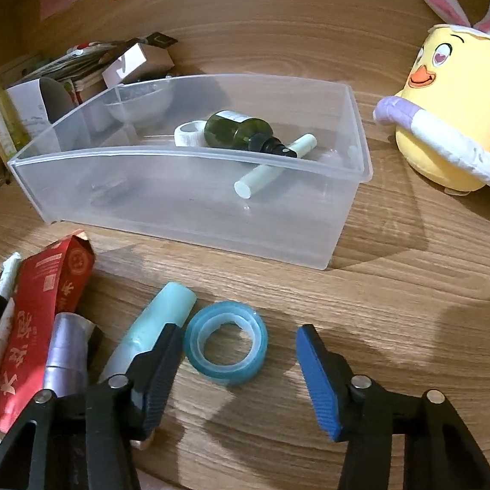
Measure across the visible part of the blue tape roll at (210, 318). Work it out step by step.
Physical size ~ 3.9 cm
Edges: (217, 383), (234, 301)
Size in the image = sqrt((234 - 217)**2 + (383 - 301)**2) = 84 px
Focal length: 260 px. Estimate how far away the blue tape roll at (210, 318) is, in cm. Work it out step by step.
Distance = focal length * physical size / size in the image = 260 * 3.9 / 84 = 12.1 cm
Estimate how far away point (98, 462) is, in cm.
4.2
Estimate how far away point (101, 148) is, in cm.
12.3
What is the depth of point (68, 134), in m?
0.194
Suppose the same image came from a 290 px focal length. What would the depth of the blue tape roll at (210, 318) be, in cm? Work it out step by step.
Distance = focal length * physical size / size in the image = 290 * 3.9 / 84 = 13.5 cm
